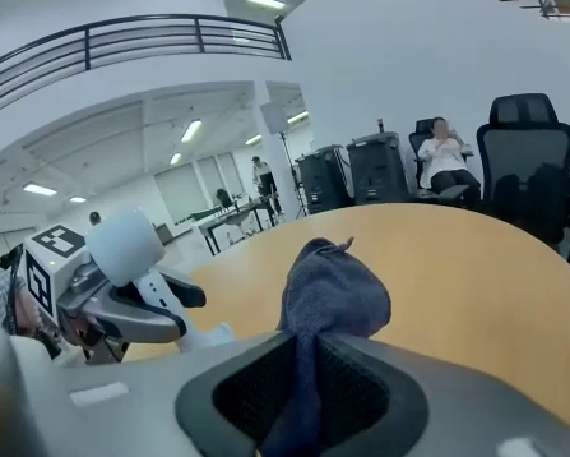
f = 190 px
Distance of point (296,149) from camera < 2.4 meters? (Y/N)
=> N
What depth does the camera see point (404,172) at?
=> 1.90 meters
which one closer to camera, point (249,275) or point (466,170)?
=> point (249,275)
